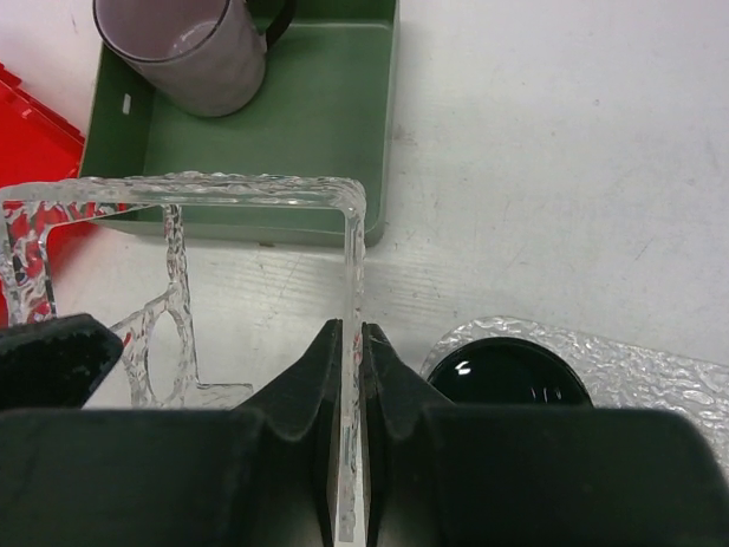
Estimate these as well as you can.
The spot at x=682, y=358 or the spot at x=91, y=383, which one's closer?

spot at x=91, y=383

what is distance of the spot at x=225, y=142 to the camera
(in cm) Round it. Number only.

36

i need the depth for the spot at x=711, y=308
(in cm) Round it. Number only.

31

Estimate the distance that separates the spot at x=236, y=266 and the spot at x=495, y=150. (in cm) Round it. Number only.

21

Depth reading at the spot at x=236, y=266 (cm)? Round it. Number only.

35

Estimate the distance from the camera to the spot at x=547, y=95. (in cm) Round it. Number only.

34

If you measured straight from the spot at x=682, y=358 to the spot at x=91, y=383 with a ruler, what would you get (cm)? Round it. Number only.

34

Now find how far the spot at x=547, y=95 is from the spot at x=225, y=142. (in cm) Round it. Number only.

24

